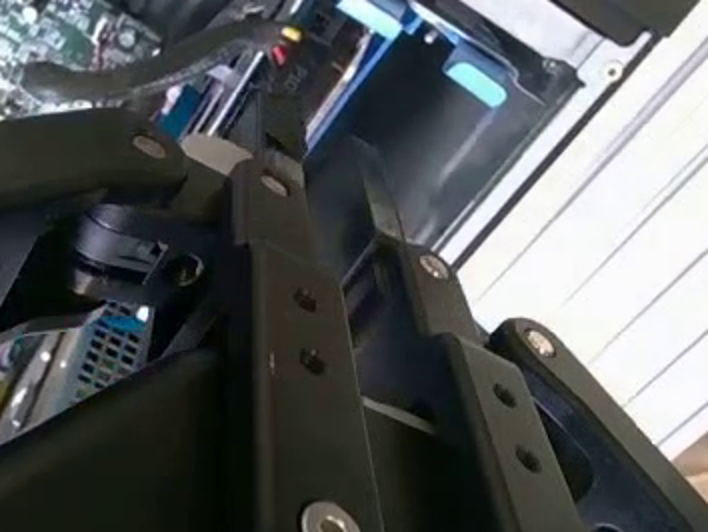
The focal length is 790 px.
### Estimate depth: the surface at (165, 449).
74 mm.

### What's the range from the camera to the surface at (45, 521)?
62 mm.

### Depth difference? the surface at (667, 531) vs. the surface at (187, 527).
27 mm.

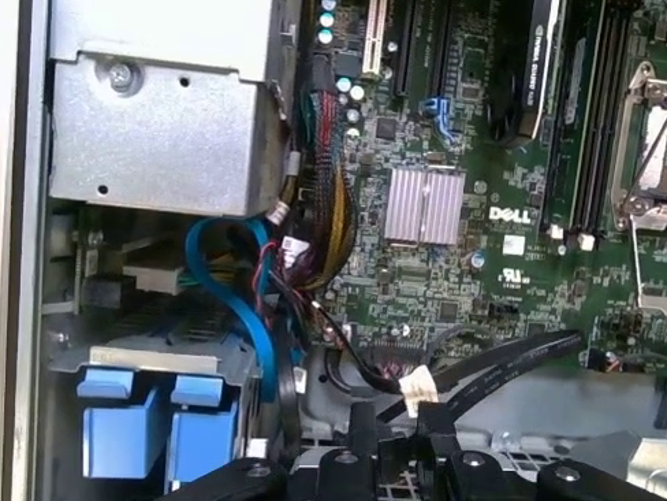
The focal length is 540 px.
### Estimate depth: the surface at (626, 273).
333 mm.

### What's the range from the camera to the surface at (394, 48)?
301 mm.

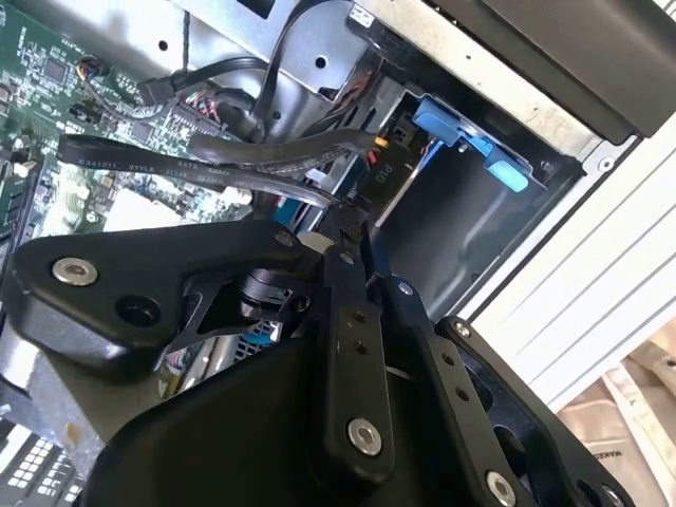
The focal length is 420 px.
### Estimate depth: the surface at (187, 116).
270 mm.

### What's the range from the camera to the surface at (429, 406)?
80 mm.

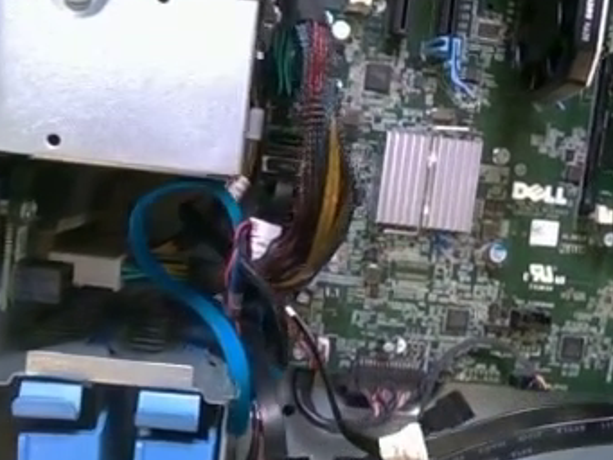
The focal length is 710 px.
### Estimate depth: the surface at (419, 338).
332 mm.

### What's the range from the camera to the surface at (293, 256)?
259 mm.

